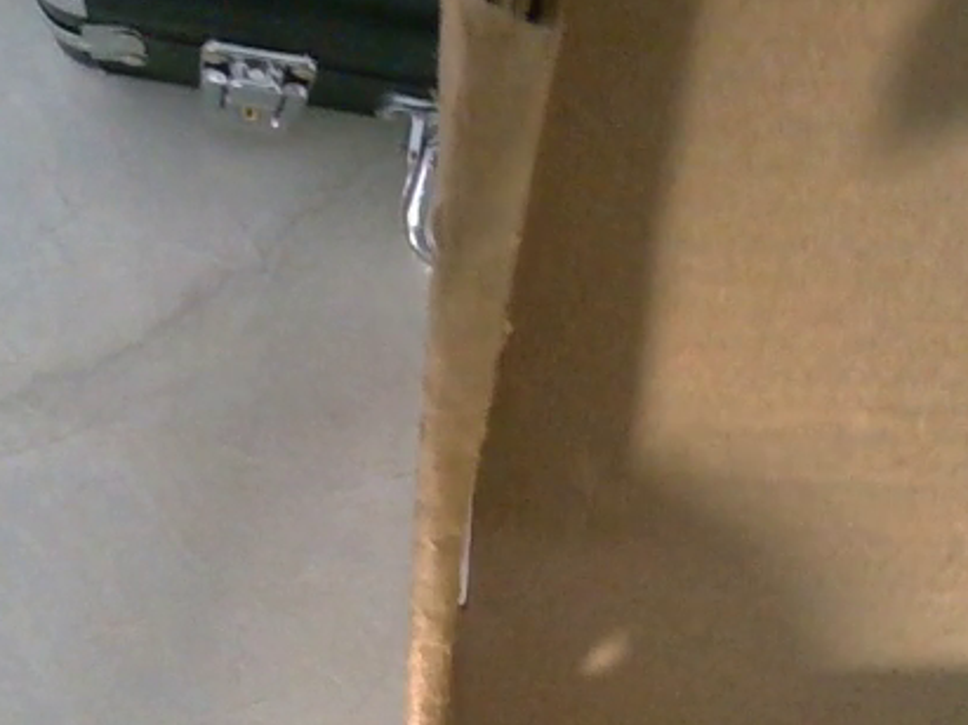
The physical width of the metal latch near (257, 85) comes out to 25 millimetres.
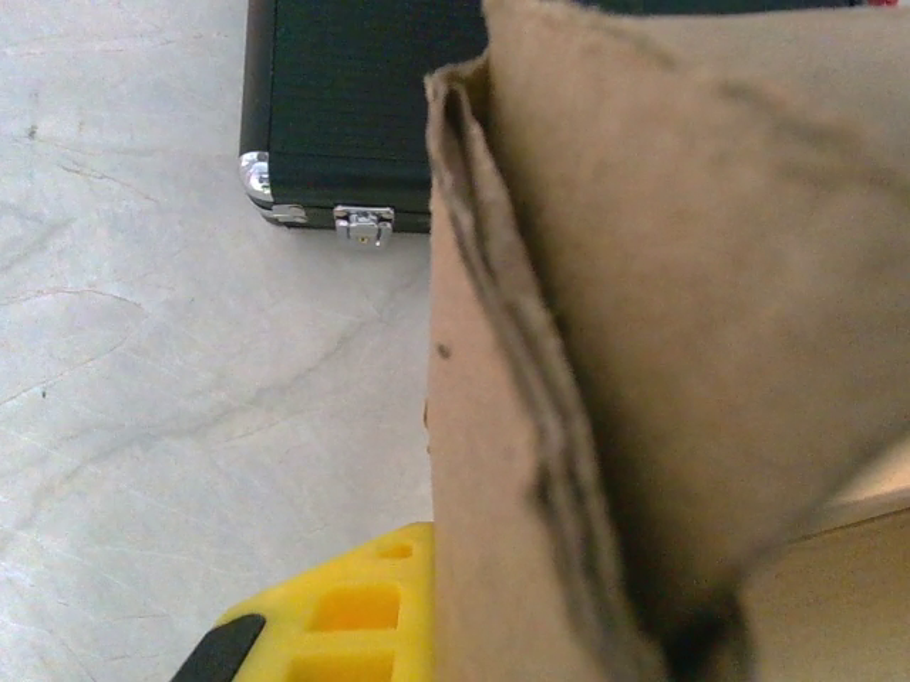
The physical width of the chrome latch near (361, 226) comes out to 26 millimetres.
